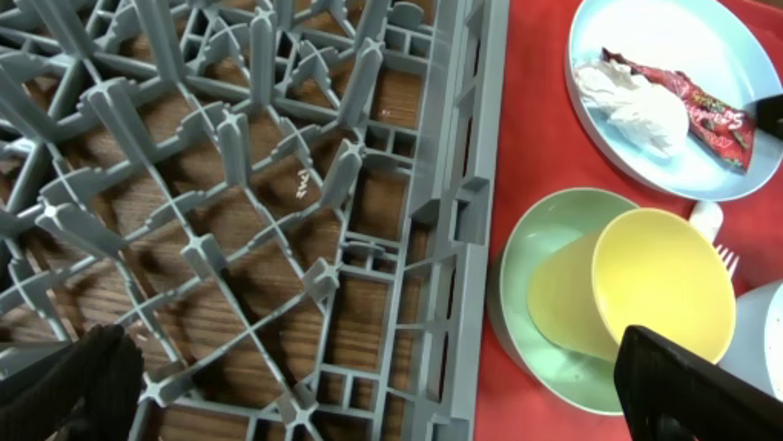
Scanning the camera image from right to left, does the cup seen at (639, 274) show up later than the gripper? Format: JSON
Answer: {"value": "no"}
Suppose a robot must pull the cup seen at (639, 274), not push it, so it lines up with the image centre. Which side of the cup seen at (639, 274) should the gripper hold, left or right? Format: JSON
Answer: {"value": "left"}
